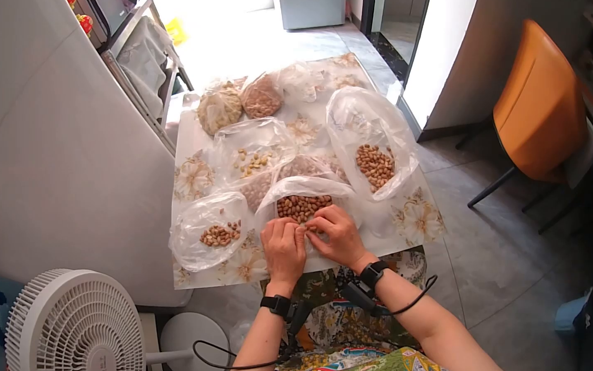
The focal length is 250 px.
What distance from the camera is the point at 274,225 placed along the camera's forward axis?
47.4 cm

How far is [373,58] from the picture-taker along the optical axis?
158.1cm

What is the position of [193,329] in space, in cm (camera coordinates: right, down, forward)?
(-41.7, 58.7, 85.6)

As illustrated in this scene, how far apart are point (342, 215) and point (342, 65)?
532mm

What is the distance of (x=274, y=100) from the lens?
658 mm

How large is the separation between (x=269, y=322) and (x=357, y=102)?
0.576 meters

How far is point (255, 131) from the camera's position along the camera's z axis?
64.0 centimetres

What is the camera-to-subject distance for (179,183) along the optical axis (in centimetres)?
58.8

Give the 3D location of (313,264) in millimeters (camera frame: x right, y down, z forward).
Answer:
(34, 155, 483)

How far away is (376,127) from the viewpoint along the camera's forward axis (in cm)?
62.2

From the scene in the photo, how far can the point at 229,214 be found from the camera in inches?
21.25

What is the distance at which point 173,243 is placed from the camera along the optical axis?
451 mm

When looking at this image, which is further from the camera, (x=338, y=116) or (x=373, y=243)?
(x=338, y=116)

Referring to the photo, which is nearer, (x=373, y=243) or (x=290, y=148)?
(x=373, y=243)

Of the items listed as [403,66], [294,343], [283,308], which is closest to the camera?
[283,308]

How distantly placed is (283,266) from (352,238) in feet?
0.444

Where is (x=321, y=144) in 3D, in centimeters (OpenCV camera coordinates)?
(6.3, -10.1, 62.0)

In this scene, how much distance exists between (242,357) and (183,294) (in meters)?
0.665

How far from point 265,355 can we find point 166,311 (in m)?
0.774

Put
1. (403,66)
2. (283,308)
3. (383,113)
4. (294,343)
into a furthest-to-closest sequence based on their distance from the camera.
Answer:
(403,66) > (383,113) > (294,343) > (283,308)

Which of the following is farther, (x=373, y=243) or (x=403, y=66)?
(x=403, y=66)

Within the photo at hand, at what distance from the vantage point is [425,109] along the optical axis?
4.078 ft

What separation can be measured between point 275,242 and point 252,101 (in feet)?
1.270
